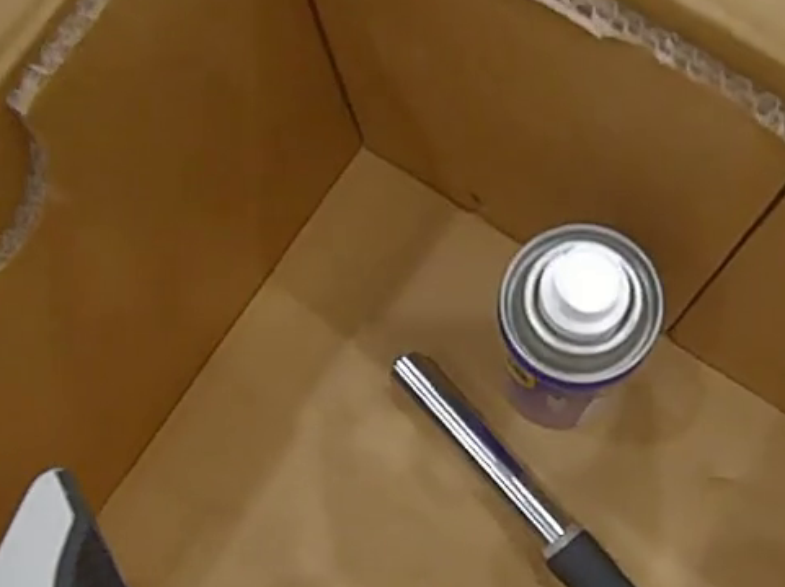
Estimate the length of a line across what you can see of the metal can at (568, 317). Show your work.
Real size ≈ 4.3 cm
Edges: (514, 257), (623, 377)
Size in pixels = √((623 - 514)² + (377 - 257)²) = 162 px
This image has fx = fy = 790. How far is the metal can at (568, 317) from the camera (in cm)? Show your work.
Distance from the camera = focal length · real size / size in pixels = 790 · 4.3 / 162 = 21.0 cm
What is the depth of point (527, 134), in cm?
22.8
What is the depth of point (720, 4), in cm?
14.9
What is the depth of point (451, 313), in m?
0.309
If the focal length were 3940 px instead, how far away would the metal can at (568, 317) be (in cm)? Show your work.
Distance from the camera = focal length · real size / size in pixels = 3940 · 4.3 / 162 = 104.6 cm
